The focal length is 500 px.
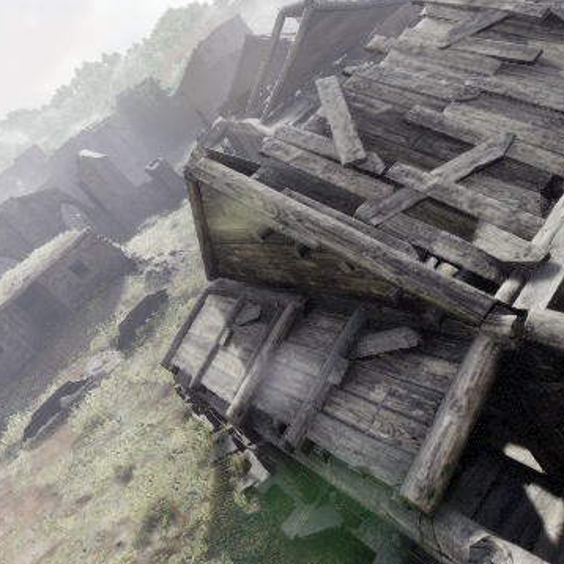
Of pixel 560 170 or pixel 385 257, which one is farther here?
pixel 560 170

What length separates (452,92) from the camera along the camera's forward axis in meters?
8.50

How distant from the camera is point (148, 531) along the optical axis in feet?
40.1

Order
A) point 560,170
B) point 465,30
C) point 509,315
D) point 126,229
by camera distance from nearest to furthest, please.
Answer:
point 509,315 < point 560,170 < point 465,30 < point 126,229

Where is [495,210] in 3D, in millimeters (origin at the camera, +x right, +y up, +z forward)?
(2892, 976, 7032)

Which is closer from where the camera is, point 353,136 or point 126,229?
point 353,136

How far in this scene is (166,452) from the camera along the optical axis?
1453 cm

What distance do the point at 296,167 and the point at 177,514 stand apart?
8976mm

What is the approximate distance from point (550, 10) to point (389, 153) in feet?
13.3

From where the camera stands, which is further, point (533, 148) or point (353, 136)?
point (353, 136)

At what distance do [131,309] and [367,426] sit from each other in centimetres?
1773

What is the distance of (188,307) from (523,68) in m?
14.8

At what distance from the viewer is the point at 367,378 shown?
7235 millimetres

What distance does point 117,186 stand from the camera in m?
43.0

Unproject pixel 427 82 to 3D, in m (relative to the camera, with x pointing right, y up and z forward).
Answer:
(2.47, 3.41, 8.78)

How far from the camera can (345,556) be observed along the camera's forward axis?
29.9 ft

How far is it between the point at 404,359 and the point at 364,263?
4.65 feet

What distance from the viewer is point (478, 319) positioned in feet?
20.0

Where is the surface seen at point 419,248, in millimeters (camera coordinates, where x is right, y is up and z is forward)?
(1871, 463, 7014)

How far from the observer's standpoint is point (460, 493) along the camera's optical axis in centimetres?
818

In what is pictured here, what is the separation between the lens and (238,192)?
8.02 m

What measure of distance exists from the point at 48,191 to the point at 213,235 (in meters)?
25.9

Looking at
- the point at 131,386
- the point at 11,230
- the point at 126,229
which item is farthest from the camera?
the point at 126,229
